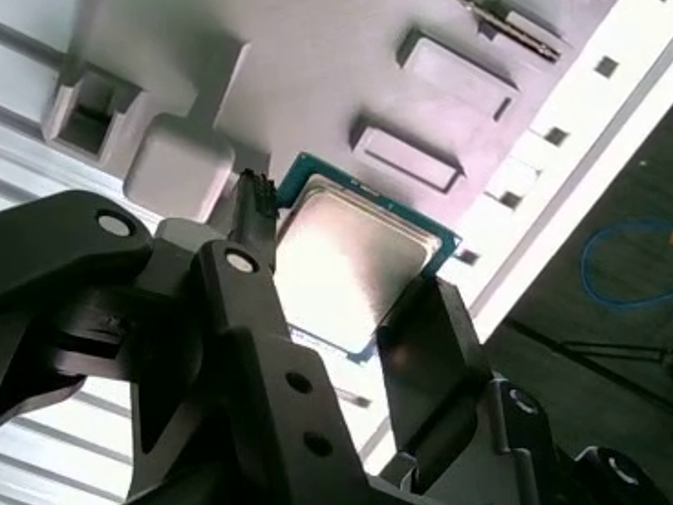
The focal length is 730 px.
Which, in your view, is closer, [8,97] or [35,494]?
[8,97]

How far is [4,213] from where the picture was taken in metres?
0.10

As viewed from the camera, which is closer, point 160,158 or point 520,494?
point 520,494

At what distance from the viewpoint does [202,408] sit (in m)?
0.09

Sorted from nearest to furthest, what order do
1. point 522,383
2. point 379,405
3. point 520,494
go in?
point 520,494 < point 379,405 < point 522,383

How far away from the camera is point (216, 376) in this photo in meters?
0.09

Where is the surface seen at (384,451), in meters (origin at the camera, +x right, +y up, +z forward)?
(0.032, -0.134, 0.483)

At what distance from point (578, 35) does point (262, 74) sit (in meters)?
0.15

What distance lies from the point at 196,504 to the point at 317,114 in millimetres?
309

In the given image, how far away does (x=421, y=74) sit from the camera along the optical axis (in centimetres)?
35.3

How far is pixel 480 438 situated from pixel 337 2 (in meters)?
0.27

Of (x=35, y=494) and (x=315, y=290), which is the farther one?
(x=35, y=494)

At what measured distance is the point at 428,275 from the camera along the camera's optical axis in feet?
0.51

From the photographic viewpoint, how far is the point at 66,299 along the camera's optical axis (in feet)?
0.32

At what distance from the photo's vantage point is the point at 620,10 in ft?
1.18

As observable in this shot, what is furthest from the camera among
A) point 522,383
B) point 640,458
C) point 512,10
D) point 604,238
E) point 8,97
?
point 640,458

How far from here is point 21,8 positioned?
34.4 cm

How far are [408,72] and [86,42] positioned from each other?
155 millimetres

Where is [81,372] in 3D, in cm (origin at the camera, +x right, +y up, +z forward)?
(-3.9, -1.8, 10.7)

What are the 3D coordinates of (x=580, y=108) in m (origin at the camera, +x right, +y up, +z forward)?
(0.123, 0.072, 0.381)

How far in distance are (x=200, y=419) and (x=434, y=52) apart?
11.22 inches

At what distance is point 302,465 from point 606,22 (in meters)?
0.34

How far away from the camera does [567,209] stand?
1.335 feet
